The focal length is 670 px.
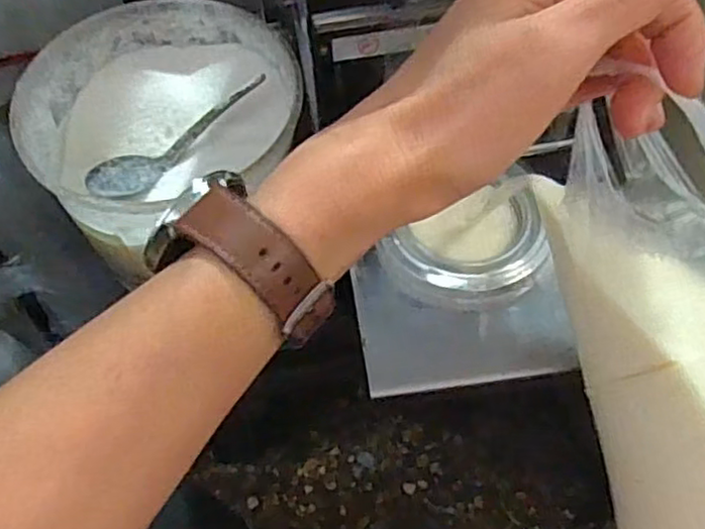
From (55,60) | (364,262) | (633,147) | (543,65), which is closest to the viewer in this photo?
(543,65)

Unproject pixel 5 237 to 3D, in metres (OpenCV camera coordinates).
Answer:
(-0.432, -0.032, 0.825)

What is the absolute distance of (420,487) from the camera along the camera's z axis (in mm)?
915

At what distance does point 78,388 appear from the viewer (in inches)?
7.67

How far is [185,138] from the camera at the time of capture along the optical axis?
542mm

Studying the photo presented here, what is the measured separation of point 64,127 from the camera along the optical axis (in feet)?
1.825

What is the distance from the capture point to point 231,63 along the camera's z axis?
0.557 metres

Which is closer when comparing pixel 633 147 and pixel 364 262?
pixel 633 147

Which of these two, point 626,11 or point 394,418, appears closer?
point 626,11

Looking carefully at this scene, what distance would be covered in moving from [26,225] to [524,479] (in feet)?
2.406

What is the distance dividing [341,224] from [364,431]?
2.518 feet

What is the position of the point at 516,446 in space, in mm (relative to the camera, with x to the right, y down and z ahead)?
(226, 254, 934)

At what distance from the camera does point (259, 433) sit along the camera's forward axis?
93.6 centimetres

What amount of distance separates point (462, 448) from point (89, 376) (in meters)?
0.810

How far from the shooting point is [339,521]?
0.894 metres

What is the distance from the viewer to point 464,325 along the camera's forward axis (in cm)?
45.6

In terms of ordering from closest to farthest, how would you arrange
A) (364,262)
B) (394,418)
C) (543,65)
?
1. (543,65)
2. (364,262)
3. (394,418)

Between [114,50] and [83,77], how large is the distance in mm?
35

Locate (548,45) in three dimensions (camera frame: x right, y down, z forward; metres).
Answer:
(0.060, -0.066, 0.209)

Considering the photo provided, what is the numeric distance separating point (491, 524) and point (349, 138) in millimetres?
798

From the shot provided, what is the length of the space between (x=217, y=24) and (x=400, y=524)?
66.0 cm

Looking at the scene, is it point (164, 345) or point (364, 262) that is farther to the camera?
point (364, 262)

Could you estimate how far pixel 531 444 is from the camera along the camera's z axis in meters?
0.932
